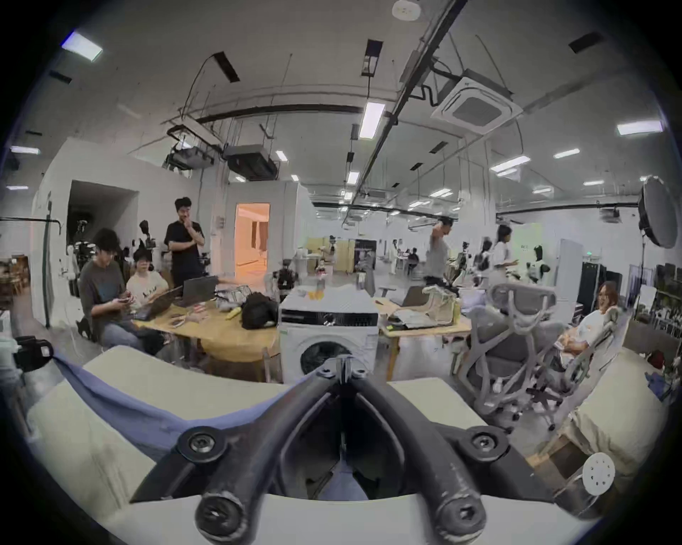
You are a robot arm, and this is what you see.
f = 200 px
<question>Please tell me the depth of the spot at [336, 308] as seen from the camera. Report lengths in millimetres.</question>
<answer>About 1177 mm.</answer>
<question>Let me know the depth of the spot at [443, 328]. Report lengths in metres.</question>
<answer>The depth is 1.161 m.</answer>
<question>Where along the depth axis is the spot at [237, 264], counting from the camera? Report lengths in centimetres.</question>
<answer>I'd estimate 583.2 cm.</answer>
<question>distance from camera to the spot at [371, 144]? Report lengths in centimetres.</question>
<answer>It's roughly 645.6 cm from the lens.</answer>
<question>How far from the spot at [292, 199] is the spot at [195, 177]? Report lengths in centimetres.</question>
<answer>About 317.2 cm apart.</answer>
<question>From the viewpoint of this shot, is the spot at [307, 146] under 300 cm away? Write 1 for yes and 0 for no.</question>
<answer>0</answer>
